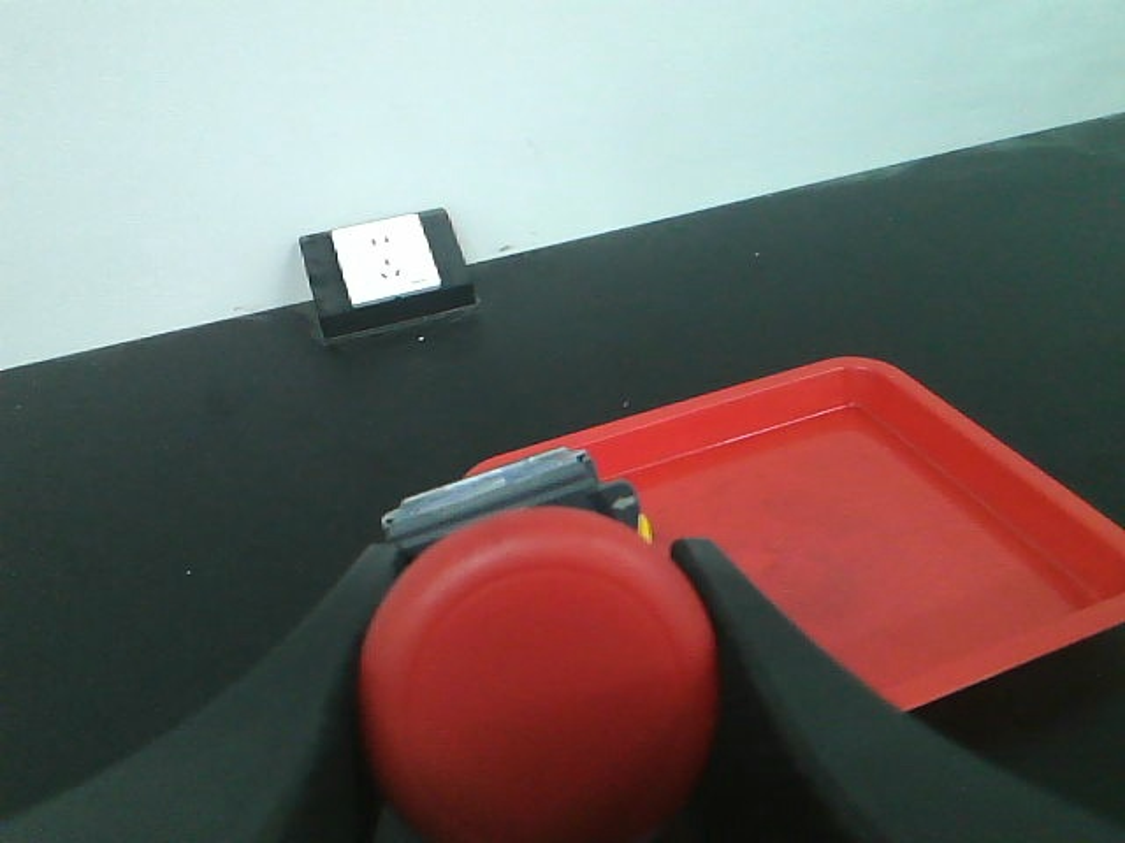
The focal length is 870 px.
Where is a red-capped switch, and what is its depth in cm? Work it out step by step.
Position in the image: (540, 677)
Endpoints: (361, 675), (716, 675)
Span in the image = 716 − 361 = 355 px
Actual span ≈ 3.8 cm
Depth = focal length × actual span ÷ span in the image = 870 × 3.8 ÷ 355 = 9.3 cm
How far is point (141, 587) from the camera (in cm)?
55.8
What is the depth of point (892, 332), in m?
0.73
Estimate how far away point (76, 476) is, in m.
0.67
